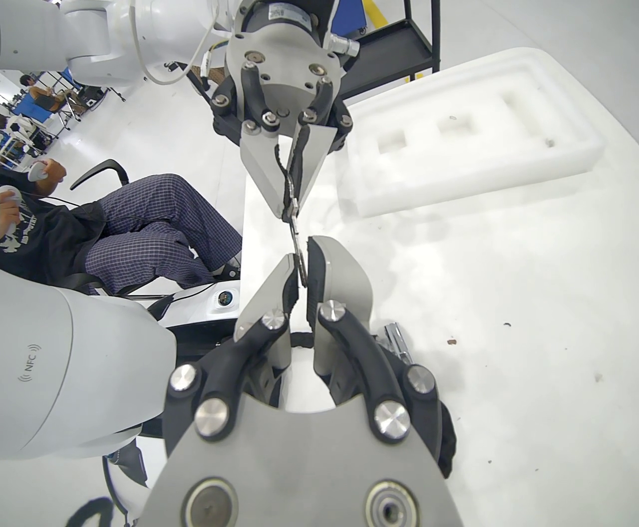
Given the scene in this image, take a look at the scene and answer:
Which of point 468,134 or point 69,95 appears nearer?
point 468,134

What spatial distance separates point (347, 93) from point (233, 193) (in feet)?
2.42

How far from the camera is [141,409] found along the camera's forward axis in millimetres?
336

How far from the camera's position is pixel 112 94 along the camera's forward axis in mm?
2629

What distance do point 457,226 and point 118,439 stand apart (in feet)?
1.83

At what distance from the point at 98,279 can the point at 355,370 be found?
867 millimetres

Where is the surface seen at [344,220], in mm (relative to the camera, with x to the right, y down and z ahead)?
(57, -53, 377)

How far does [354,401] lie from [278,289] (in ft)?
0.16

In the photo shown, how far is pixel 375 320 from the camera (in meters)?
0.30

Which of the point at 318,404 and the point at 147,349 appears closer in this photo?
the point at 318,404

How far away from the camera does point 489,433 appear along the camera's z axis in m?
0.22

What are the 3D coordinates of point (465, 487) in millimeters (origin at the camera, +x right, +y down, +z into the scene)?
(152, 223, 207)

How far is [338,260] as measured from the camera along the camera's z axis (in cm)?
10.1

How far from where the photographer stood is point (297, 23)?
5.85 inches

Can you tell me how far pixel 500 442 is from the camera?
0.689 feet

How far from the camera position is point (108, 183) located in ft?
5.91

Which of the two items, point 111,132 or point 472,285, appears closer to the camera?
point 472,285
